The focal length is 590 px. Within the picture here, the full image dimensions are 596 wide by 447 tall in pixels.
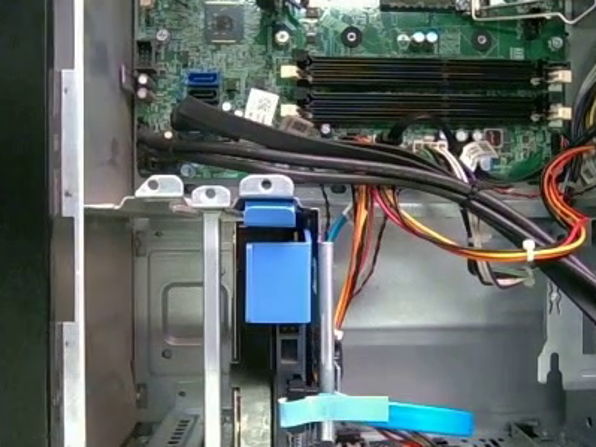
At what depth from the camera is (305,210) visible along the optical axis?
201mm

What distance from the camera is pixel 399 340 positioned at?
0.349 m

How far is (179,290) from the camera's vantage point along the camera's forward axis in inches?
13.56

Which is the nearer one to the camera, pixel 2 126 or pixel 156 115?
pixel 2 126

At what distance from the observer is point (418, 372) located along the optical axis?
0.349 m

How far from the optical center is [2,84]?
6.83 inches

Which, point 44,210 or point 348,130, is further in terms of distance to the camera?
point 348,130

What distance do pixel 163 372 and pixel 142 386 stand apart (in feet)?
0.046

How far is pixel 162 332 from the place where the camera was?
34.3cm

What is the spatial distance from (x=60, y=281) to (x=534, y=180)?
265 mm

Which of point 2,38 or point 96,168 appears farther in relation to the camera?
point 96,168

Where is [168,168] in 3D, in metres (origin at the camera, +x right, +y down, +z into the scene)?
(-0.068, -0.029, 0.316)

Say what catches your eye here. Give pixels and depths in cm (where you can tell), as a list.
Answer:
- light blue flat cable (380,416)
- disk (277,278): 19.1 cm

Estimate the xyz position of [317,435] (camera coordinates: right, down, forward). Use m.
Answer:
(0.007, 0.073, 0.203)

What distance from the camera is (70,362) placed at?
181 mm

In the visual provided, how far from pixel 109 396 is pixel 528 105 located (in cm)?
26.8

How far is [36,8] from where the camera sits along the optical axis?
174 millimetres

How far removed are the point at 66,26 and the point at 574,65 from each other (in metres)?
0.289
